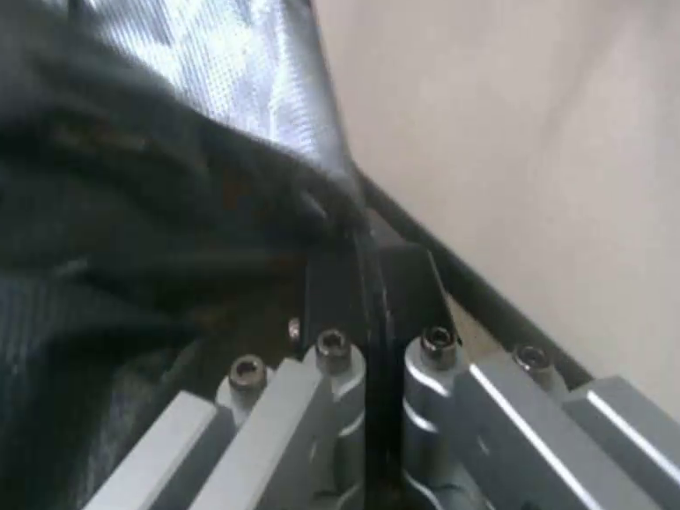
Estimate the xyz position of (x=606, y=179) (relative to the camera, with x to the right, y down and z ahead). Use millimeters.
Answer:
(242, -52, 394)

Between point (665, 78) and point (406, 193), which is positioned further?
point (406, 193)

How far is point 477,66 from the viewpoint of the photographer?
1.406 ft

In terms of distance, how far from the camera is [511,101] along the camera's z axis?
42.3 cm

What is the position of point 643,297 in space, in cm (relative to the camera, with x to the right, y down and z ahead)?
(29.8, 3.1, 43.1)

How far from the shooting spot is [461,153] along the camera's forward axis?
49.4cm

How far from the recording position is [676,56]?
31.4 cm

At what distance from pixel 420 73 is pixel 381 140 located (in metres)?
0.108

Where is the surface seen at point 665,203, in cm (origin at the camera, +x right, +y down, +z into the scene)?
(27.6, -3.3, 37.0)

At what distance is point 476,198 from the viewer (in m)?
0.513

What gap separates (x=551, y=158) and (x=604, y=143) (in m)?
0.049

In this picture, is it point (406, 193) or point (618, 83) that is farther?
point (406, 193)

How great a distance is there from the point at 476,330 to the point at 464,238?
9.9 centimetres

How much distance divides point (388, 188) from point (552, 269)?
226mm

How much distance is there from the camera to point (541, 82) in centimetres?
39.4

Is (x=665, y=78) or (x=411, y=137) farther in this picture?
(x=411, y=137)

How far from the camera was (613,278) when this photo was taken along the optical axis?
44.2 centimetres

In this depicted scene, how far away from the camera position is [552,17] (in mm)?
359

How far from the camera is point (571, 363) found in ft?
1.745

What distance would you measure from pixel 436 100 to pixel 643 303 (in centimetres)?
25.8

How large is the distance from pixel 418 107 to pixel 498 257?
17.1 centimetres
